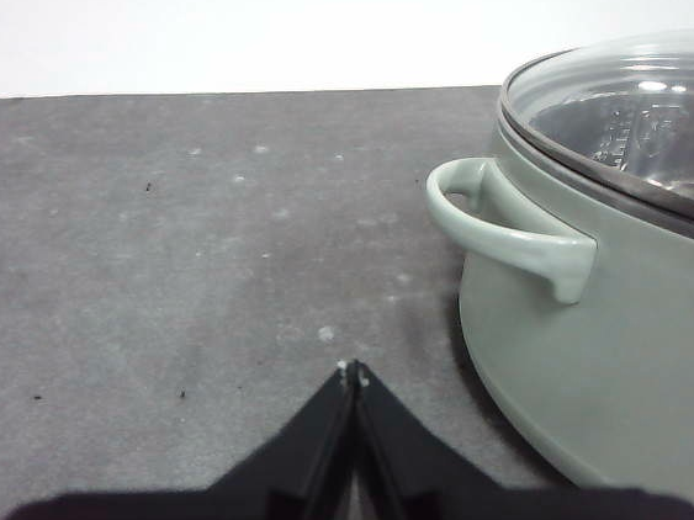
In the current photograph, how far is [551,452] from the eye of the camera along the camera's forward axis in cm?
22.2

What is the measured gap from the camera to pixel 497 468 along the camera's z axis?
0.806 feet

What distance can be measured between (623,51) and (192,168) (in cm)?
36.5

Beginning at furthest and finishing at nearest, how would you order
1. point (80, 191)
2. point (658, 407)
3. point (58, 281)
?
point (80, 191)
point (58, 281)
point (658, 407)

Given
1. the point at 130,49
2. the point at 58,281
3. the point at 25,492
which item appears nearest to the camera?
the point at 25,492

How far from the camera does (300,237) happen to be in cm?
41.5

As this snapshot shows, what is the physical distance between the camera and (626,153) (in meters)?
0.31

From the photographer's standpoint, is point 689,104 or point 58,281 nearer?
point 689,104

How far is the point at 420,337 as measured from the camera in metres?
0.32

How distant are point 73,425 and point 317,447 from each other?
22.2 centimetres

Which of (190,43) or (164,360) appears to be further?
(190,43)

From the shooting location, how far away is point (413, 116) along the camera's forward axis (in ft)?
2.11

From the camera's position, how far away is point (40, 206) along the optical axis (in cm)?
45.6

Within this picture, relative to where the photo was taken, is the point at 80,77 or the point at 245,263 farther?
the point at 80,77

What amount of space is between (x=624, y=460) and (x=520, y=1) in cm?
64.2

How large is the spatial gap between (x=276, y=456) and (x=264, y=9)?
677 mm

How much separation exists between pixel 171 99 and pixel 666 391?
65.4 centimetres

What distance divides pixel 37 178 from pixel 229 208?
0.619 feet

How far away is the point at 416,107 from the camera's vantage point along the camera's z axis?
2.190ft

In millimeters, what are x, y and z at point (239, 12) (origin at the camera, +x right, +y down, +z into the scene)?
(-127, -293, 673)

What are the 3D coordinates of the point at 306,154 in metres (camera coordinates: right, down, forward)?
(-0.040, -0.103, 0.550)

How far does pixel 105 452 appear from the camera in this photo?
254 mm

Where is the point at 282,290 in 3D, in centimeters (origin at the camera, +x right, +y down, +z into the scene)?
(-4.1, 1.9, 35.9)
